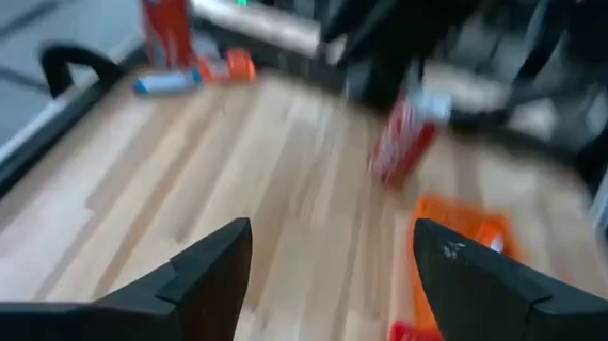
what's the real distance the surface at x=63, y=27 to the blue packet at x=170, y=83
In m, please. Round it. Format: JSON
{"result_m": 1.94}
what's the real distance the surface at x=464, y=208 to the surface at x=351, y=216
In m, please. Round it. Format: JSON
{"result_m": 0.13}
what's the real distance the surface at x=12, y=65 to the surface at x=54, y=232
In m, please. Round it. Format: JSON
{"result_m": 1.81}
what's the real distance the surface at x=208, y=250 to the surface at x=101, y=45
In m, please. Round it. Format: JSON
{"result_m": 2.21}
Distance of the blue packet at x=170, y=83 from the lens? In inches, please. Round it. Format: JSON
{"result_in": 19}
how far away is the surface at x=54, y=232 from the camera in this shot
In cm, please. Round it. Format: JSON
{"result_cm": 33}
